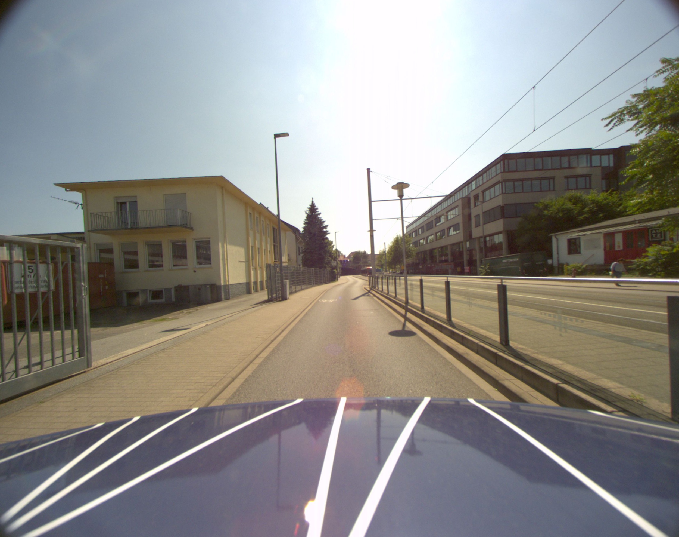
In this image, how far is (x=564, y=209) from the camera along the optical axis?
27.4 m

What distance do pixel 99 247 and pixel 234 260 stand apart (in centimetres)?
758

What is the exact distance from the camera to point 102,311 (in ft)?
43.8

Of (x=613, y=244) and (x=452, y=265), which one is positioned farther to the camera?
(x=452, y=265)

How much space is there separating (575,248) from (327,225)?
97.3ft

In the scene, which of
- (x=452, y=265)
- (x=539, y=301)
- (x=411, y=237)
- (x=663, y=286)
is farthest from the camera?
(x=411, y=237)

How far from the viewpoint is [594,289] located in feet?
45.9

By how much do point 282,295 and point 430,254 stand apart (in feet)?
210

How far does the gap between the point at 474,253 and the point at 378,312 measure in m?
43.9

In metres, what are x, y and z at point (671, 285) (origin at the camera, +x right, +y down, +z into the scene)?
(17.58, 0.92, 12.71)

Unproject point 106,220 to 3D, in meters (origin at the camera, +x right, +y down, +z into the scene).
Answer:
(-13.78, -2.80, 15.02)

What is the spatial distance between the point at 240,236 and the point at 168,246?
14.7 ft

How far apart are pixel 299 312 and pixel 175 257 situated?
1289 centimetres

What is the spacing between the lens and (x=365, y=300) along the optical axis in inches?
533

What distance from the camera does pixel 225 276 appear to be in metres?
15.6

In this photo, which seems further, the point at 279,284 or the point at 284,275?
the point at 284,275

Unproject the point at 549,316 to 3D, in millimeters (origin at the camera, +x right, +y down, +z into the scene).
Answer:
(5951, 1356, 6861)

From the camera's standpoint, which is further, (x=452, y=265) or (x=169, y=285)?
(x=452, y=265)

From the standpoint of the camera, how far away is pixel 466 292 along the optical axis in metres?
14.5

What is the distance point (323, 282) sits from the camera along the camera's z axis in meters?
32.6

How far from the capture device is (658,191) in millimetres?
10700

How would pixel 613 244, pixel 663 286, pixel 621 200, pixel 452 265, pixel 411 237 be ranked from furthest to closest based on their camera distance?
pixel 411 237 → pixel 452 265 → pixel 621 200 → pixel 613 244 → pixel 663 286

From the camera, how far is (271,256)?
25837 mm
